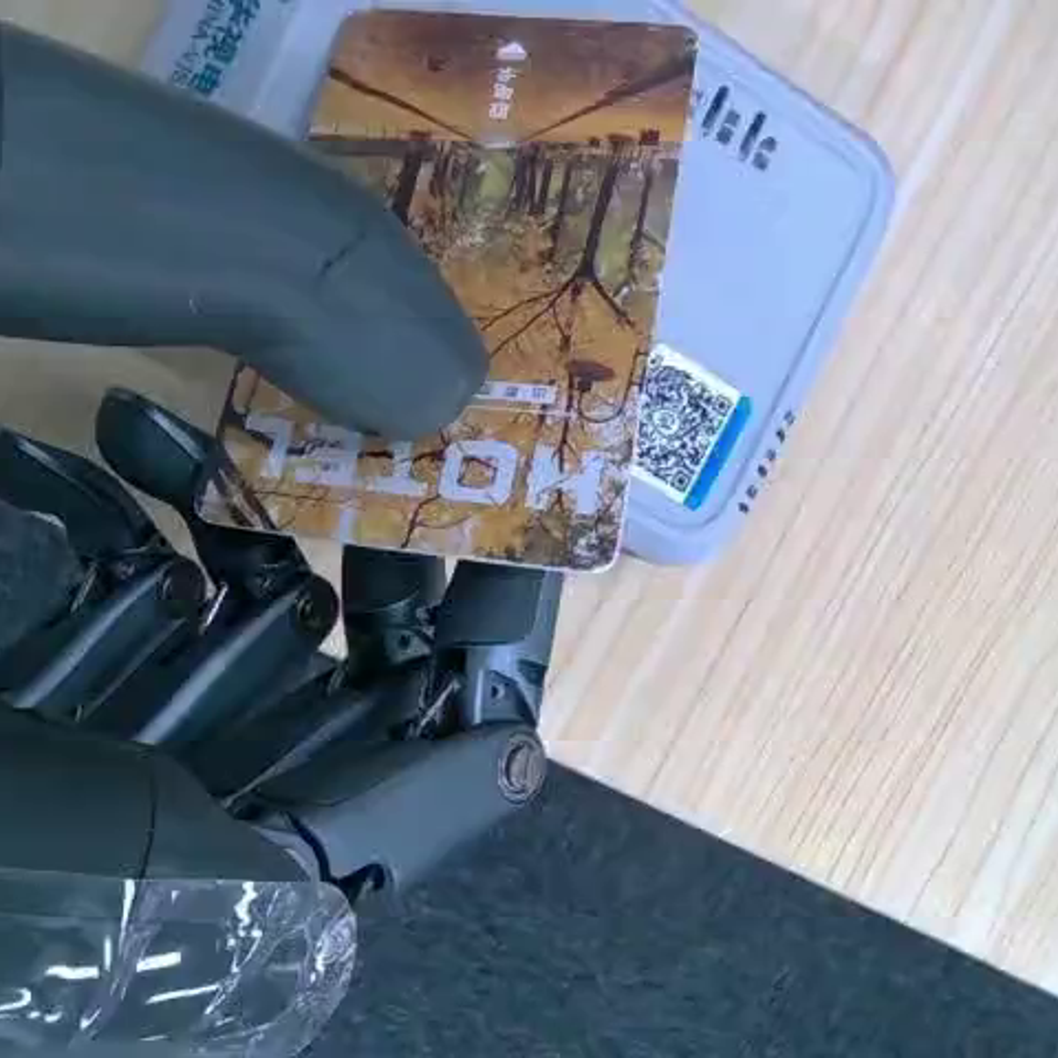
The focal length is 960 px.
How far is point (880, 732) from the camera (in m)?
0.220
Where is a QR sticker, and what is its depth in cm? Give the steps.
Position in the image: (682, 426)
Edge pixels: (648, 479), (708, 373)
Apparent size = sqrt((708 - 648)^2 + (479 - 373)^2) = 122 px
Actual size ≈ 2.1 cm
Distance = focal length * actual size / apparent size = 960 * 2.1 / 122 = 16.5 cm
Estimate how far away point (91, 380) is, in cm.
18.5
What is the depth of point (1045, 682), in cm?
22.7
